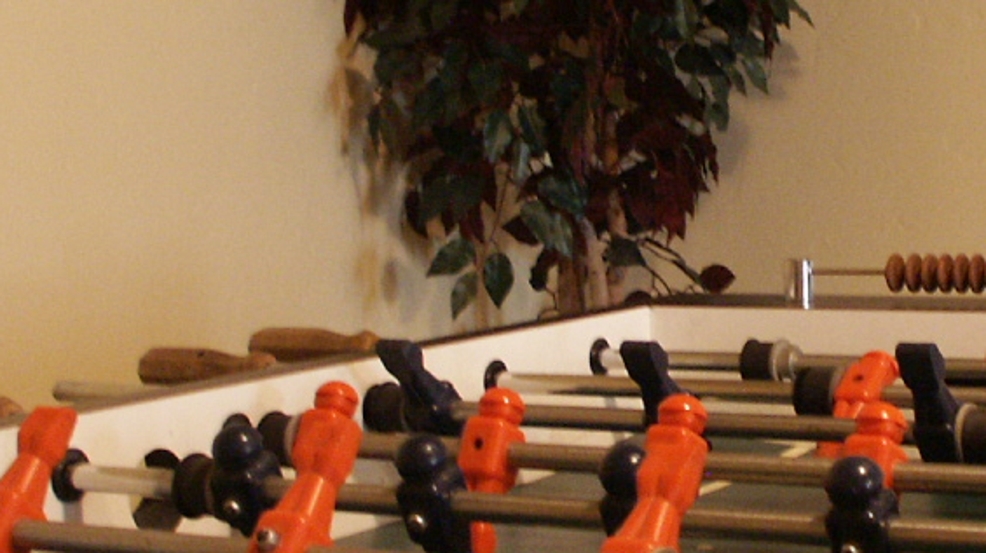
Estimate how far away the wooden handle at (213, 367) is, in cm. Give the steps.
Opposite edges: (136, 366), (271, 366)
Physical size ≈ 11.5 cm
Apparent size = 271 − 136 = 135 px
Focal length ≈ 2260 px
Depth = focal length × physical size / apparent size = 2260 × 11.5 / 135 = 192.5 cm
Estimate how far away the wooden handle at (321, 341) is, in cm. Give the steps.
Opposite edges: (248, 343), (376, 343)
Physical size ≈ 11.6 cm
Apparent size = 376 − 248 = 128 px
Depth = focal length × physical size / apparent size = 2260 × 11.6 / 128 = 204.8 cm
